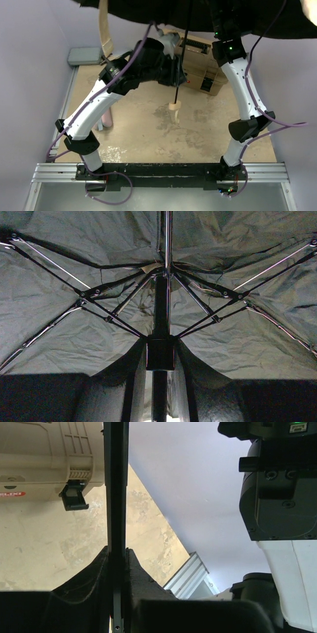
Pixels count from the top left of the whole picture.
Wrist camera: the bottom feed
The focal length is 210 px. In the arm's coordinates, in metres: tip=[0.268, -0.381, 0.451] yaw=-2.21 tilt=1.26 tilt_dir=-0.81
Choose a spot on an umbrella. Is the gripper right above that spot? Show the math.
Umbrella: pixel (116, 471)
Where the gripper would land: (38, 586)
Gap right in the picture ≈ -0.032 m (measured in the arm's xy plane; from this camera angle, the point appears right of the landing spot)
Gap up in the picture ≈ 0.020 m
Picture right, in the arm's axes = (cos(yaw), sin(yaw)) = (cos(-2.21), sin(-2.21)) = (-0.597, -0.803)
Picture up, in the arm's axes = (-sin(yaw), cos(yaw)) = (0.803, -0.597)
Move = gap right × picture right + gap up × picture up = -0.032 × (-0.597, -0.803) + 0.020 × (0.803, -0.597) = (0.035, 0.014) m
Goal = tip + move = (0.268, -0.381) + (0.035, 0.014) = (0.303, -0.367) m
Length of the move = √(0.035² + 0.014²) = 0.038 m
Lined up (within 0.02 m)? 0.038 ≥ 0.02, so no
